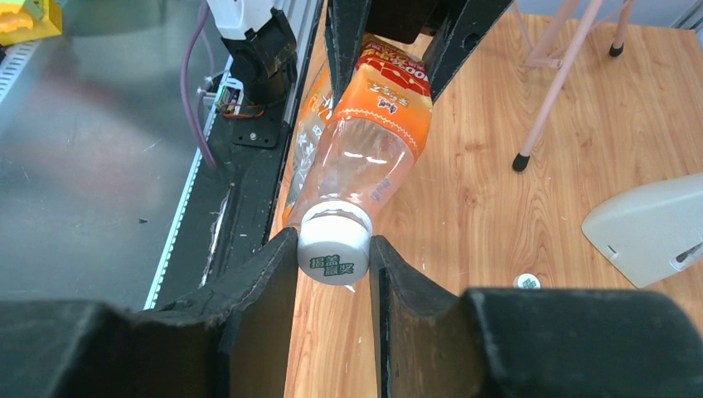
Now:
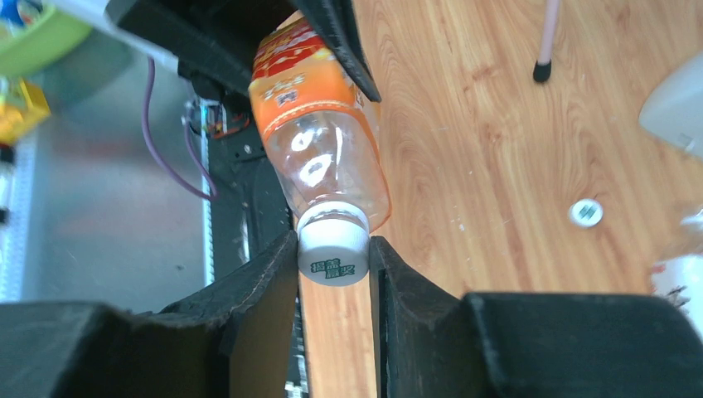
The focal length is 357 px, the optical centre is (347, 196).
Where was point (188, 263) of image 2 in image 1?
[154, 219]
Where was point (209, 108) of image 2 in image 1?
[227, 88]
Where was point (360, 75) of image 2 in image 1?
moved
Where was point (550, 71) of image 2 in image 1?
[526, 165]
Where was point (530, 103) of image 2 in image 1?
[505, 183]
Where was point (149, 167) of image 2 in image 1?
[147, 119]
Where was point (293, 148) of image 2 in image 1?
moved
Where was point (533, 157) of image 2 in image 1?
[496, 228]
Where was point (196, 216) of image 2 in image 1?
[179, 179]
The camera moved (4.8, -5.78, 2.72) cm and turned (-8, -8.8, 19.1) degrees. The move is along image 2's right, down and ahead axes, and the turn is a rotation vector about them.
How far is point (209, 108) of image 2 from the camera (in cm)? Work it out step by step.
In image 1: (227, 88)
Lens distortion: small
With the camera's turn undone = (227, 88) rotated by (8, 8.8, -19.1) degrees = (244, 75)
Disparity in x = 244 - 209 = 35 px
Pixels from centre = 244 - 347 = -103 px
Depth = (focal length * move right - pixels from centre * move ahead) / disparity = (357 * 4.8 - (-103) * 2.72) / 35 = (1713.6 - (-280.16)) / 35 = 1993.76 / 35 = 57.0 cm
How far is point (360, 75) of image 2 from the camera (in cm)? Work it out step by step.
In image 1: it moved, so can't triangulate
Depth ~ 17.4 cm
